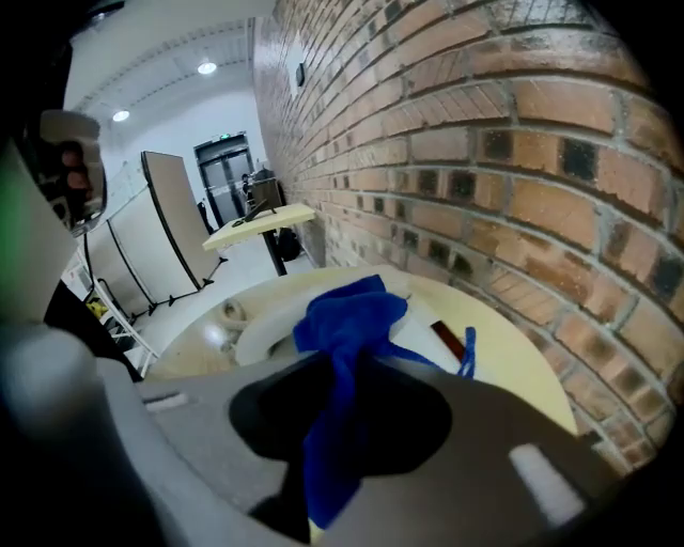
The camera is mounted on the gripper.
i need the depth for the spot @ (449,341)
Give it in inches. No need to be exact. 4 inches
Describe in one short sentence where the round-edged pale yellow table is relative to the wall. The pale yellow table is next to the brick wall.
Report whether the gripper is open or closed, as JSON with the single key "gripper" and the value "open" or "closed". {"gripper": "closed"}
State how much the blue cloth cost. Can't tell from the photo.
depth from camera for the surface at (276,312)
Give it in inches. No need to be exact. 6 inches
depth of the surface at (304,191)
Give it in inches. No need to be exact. 44 inches
